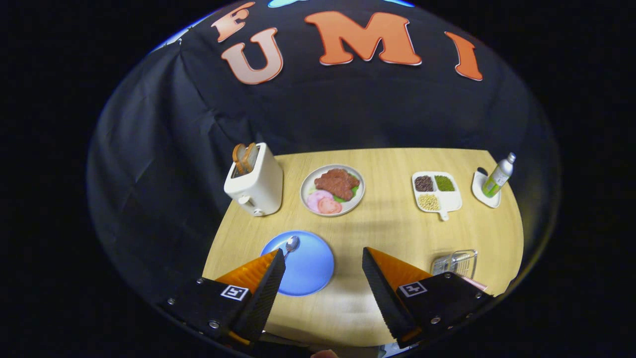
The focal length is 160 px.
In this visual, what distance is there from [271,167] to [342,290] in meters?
0.454

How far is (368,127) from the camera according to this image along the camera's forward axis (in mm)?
617

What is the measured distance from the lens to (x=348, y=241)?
0.391m

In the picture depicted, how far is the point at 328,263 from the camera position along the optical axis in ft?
1.137

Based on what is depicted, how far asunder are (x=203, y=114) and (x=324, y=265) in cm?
94.4

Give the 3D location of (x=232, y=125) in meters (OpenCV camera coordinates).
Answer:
(-0.485, -0.374, 0.733)

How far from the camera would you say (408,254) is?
32.1 centimetres

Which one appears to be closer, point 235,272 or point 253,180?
point 235,272

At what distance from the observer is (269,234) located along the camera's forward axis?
453 millimetres

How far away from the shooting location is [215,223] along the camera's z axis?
0.840 meters

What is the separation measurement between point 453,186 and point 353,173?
1.147 ft

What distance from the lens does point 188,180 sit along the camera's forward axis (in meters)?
0.678

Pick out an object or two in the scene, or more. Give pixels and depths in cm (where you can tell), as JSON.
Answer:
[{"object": "blue plate", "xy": [310, 268], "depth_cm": 35.1}, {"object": "white toaster", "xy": [256, 181], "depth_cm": 39.2}, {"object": "tabletop", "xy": [397, 228], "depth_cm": 37.7}, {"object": "bottle", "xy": [498, 175]}, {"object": "white divided tray", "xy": [437, 191], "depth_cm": 40.5}, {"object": "spoon", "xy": [291, 245], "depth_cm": 39.6}]

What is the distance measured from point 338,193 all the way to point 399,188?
0.193 metres

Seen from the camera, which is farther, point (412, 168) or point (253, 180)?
point (412, 168)

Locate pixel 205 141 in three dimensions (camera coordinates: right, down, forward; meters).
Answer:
(-0.621, -0.269, 0.675)

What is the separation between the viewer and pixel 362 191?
47.4 cm

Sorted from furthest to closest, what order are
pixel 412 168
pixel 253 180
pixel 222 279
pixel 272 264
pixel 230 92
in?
pixel 230 92 > pixel 412 168 > pixel 253 180 > pixel 272 264 > pixel 222 279
